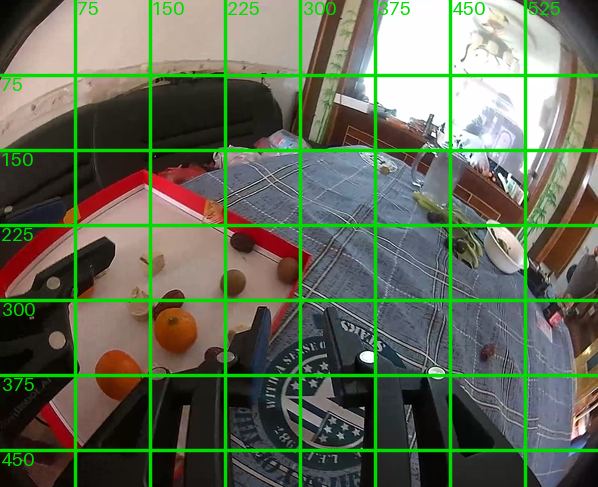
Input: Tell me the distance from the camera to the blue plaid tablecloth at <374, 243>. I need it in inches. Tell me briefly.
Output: 11.9 inches, roughly.
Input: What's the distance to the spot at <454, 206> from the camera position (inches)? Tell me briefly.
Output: About 17.9 inches from the camera.
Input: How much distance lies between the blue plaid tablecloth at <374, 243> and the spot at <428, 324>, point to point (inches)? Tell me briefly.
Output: Roughly 5.1 inches in a straight line.
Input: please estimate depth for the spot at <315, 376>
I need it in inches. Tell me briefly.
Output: 6.5 inches or so.
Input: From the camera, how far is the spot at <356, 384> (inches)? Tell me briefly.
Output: 2.6 inches, roughly.
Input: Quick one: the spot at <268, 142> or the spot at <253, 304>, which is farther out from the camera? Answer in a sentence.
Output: The spot at <268, 142> is more distant.
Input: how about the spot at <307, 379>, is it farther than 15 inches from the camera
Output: no
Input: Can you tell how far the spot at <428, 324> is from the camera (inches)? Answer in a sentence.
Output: The spot at <428, 324> sits about 8.7 inches away.
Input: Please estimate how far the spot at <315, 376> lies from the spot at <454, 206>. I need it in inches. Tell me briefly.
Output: Around 20.4 inches.
